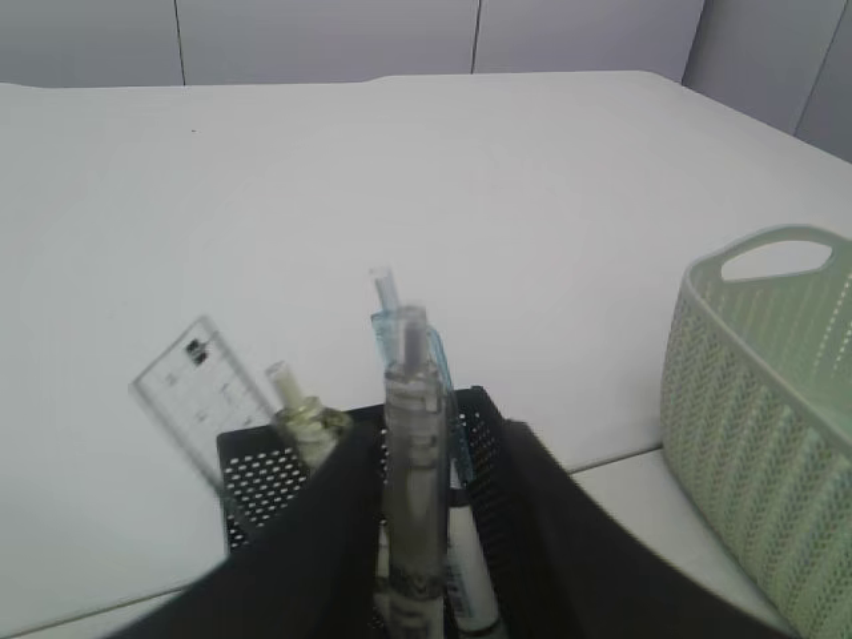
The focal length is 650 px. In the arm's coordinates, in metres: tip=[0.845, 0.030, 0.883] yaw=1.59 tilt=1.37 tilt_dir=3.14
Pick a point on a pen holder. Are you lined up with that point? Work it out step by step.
Pen holder: at (268, 486)
Where the gripper would land if lowered straight down: (438, 470)
Gap right in the picture: about -0.036 m
Gap up in the picture: about 0.021 m (measured in the arm's xy plane; from this camera angle, the point appears below the landing spot)
Picture right, in the arm's axes = (cos(yaw), sin(yaw)) = (cos(1.59), sin(1.59)) = (-0.019, 1.000)
Picture up, in the arm's axes = (-sin(yaw), cos(yaw)) = (-1.000, -0.019)
Move = gap right * picture right + gap up * picture up = -0.036 * (-0.019, 1.000) + 0.021 * (-1.000, -0.019) = (-0.020, -0.036) m
Target = tip + move = (0.845, 0.030) + (-0.020, -0.036) = (0.825, -0.006) m
Length of the move = sqrt((-0.020)^2 + (-0.036)^2) = 0.041 m
Lined up (within 0.02 m)? 0.041 >= 0.02, so no
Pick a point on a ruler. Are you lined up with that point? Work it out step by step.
Ruler: at (201, 401)
Where the gripper would land if lowered straight down: (438, 470)
Gap right in the picture: about -0.049 m
Gap up in the picture: about 0.017 m
Picture right, in the arm's axes = (cos(yaw), sin(yaw)) = (cos(1.59), sin(1.59)) = (-0.019, 1.000)
Picture up, in the arm's axes = (-sin(yaw), cos(yaw)) = (-1.000, -0.019)
Move = gap right * picture right + gap up * picture up = -0.049 * (-0.019, 1.000) + 0.017 * (-1.000, -0.019) = (-0.016, -0.049) m
Target = tip + move = (0.845, 0.030) + (-0.016, -0.049) = (0.829, -0.019) m
Length of the move = sqrt((-0.016)^2 + (-0.049)^2) = 0.052 m
Lined up (within 0.02 m)? 0.052 >= 0.02, so no
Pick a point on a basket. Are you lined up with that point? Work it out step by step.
Basket: at (766, 401)
Where the gripper would land if lowered straight down: (438, 470)
Gap right in the picture: about 0.120 m
Gap up in the picture: about 0.088 m
Picture right, in the arm's axes = (cos(yaw), sin(yaw)) = (cos(1.59), sin(1.59)) = (-0.019, 1.000)
Picture up, in the arm's axes = (-sin(yaw), cos(yaw)) = (-1.000, -0.019)
Move = gap right * picture right + gap up * picture up = 0.120 * (-0.019, 1.000) + 0.088 * (-1.000, -0.019) = (-0.090, 0.118) m
Target = tip + move = (0.845, 0.030) + (-0.090, 0.118) = (0.755, 0.148) m
Length of the move = sqrt((-0.090)^2 + 0.118^2) = 0.148 m
Lined up (within 0.02 m)? 0.148 >= 0.02, so no
